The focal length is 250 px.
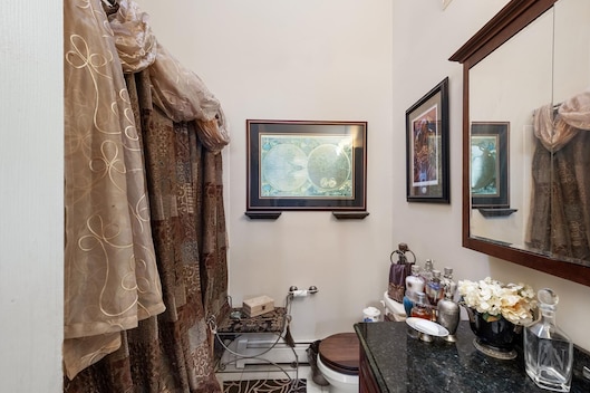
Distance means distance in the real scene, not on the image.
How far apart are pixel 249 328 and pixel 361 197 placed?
1.17 metres

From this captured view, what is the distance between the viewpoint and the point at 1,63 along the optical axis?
1.10 feet

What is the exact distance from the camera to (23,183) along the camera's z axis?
0.36 metres

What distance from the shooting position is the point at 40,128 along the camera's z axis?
38 cm

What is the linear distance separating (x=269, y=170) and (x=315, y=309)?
1099 mm

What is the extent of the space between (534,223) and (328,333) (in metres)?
1.63

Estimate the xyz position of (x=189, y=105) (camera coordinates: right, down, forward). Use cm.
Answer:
(-49, -43, 119)

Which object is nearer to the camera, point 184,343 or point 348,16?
point 184,343

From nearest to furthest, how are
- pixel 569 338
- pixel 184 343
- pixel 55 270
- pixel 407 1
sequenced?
pixel 55 270, pixel 569 338, pixel 184 343, pixel 407 1

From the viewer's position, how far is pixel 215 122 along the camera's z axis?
4.81 ft

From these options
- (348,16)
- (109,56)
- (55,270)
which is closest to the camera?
(55,270)

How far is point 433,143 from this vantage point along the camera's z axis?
4.05ft

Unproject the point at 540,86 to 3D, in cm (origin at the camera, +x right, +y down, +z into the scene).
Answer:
(68, -31, 62)

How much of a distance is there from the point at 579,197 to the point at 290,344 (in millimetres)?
1824

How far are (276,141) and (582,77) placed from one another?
157cm

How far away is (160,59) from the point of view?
1.02 meters

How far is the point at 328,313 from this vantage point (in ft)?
6.24

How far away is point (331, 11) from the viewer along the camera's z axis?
1805mm

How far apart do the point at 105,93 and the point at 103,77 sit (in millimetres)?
42

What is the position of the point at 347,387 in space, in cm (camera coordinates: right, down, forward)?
(27, 95, 128)

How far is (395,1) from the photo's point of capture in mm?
1715

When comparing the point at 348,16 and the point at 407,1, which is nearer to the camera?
the point at 407,1

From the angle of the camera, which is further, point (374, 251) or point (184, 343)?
point (374, 251)
